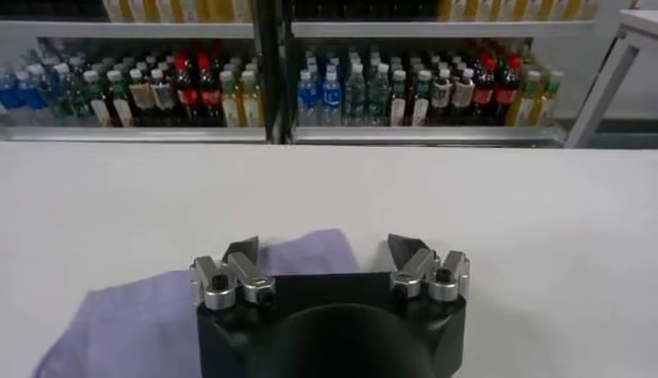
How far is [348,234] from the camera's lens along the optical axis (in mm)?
231

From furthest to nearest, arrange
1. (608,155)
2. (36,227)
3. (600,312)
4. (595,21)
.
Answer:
(595,21) → (608,155) → (36,227) → (600,312)

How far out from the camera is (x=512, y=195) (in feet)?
0.86

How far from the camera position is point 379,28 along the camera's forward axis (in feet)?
3.21

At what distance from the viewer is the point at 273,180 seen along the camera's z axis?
0.28 metres

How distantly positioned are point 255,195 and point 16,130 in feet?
4.31

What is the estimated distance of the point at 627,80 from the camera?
1.83 meters

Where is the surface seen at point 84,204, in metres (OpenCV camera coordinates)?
(-0.185, 0.009, 0.252)

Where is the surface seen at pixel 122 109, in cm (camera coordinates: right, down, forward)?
(-70.0, -27.8, 112.8)

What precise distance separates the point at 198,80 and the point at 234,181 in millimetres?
966

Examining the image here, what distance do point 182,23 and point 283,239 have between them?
1012 millimetres

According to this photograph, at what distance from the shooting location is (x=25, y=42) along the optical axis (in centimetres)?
121.9

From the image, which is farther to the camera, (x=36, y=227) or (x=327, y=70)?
(x=327, y=70)

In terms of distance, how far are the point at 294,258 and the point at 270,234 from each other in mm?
27

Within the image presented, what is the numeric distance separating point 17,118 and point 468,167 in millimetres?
1453

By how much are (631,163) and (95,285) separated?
1.392ft

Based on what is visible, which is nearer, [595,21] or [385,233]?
[385,233]

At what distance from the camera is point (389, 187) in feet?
0.89

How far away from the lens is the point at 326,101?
111.2 cm

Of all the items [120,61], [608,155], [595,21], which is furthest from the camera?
[120,61]

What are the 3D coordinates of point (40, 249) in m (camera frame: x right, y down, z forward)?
(-0.189, 0.036, 0.219)

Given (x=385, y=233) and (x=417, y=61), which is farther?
(x=417, y=61)

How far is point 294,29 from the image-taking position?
97.8cm
